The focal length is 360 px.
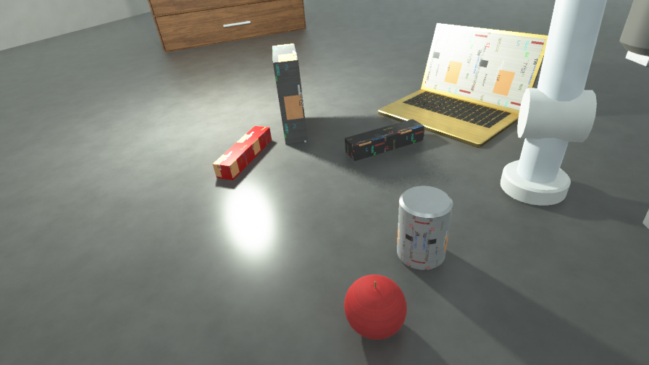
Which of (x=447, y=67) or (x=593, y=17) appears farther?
(x=447, y=67)

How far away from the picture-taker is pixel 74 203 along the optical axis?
777mm

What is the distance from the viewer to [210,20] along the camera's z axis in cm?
184.1

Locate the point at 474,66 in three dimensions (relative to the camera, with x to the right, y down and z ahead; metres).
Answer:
(0.413, -0.319, 1.000)

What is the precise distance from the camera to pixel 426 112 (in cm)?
98.7

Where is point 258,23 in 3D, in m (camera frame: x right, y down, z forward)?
(-0.348, -0.844, 1.933)

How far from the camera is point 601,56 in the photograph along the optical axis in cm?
129.1

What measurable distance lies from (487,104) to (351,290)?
2.494ft

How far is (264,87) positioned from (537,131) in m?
0.932

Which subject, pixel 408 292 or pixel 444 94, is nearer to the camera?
pixel 408 292

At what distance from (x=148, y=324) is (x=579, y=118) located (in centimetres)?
71.1

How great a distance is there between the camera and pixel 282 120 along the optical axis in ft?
2.901

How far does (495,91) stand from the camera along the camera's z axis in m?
0.972

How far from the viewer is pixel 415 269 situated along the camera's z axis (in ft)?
1.805

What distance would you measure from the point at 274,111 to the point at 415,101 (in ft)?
1.370

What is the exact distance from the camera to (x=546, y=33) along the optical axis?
158.8cm
